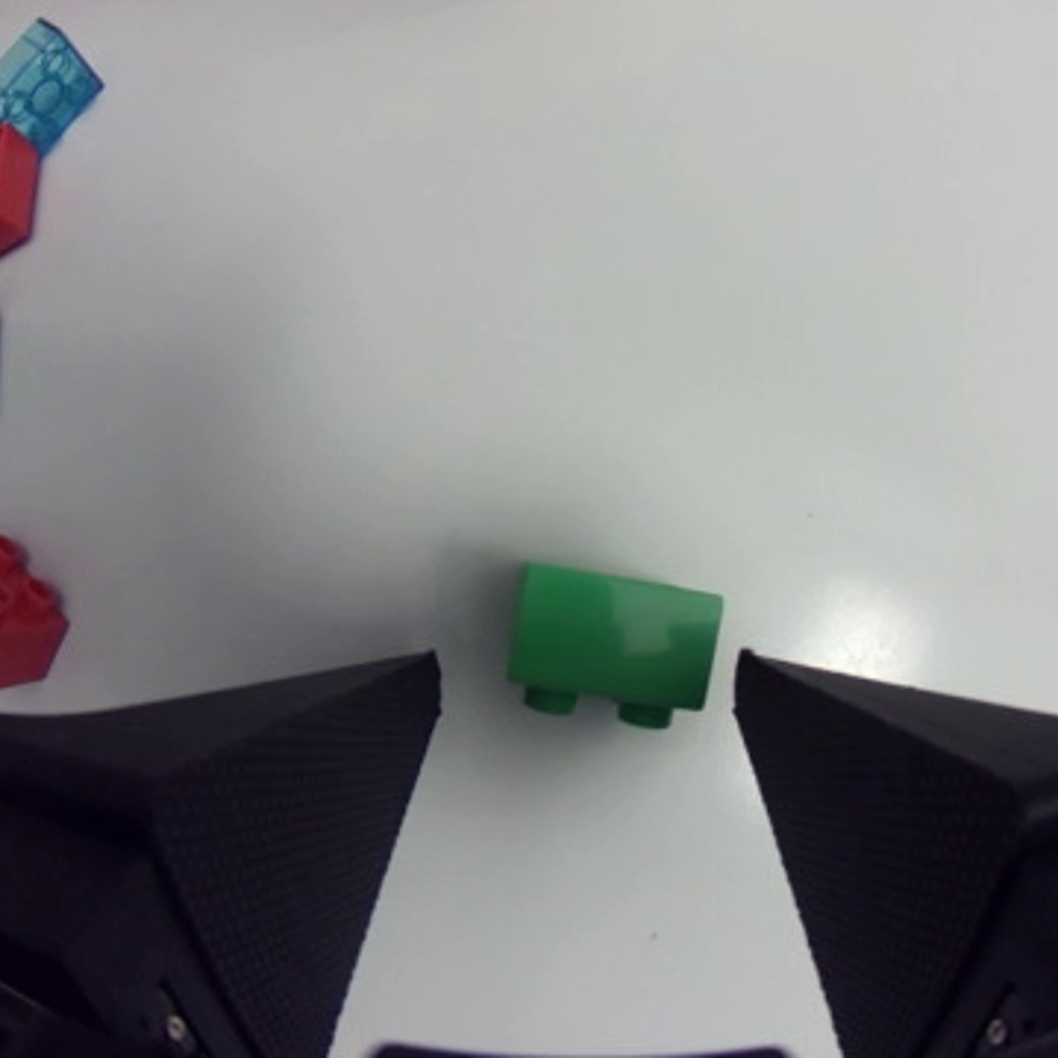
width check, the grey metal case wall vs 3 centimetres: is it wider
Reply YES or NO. No grey metal case wall in view
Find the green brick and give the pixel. 615,639
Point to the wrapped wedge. Not in the image
